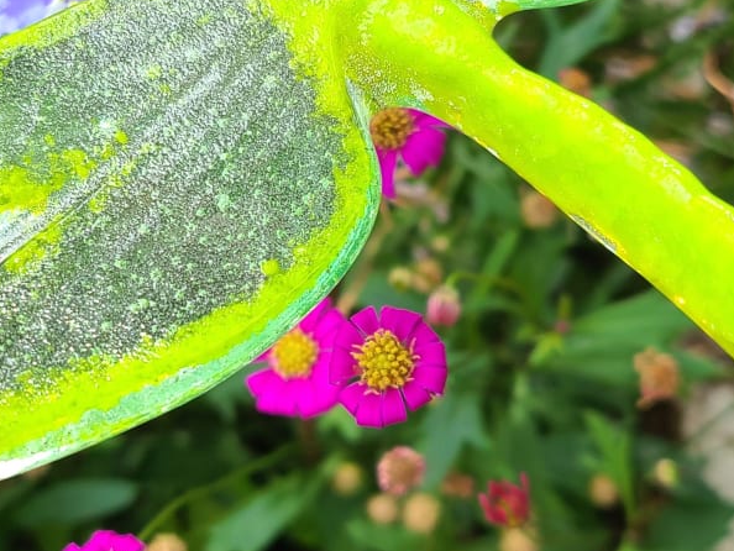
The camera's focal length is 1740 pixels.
Find the depth of the dragonfly sculpture.
1) 197 millimetres
2) 352 millimetres
-> 1) 197 millimetres
camera to the dragonfly wing at 82,220 distance pls
1) 995 millimetres
2) 328 millimetres
3) 572 millimetres
4) 189 millimetres
-> 4) 189 millimetres
How wide should I open the fingers to get around the pink flower at 387,365?
1) 16 millimetres
2) 33 millimetres
-> 1) 16 millimetres
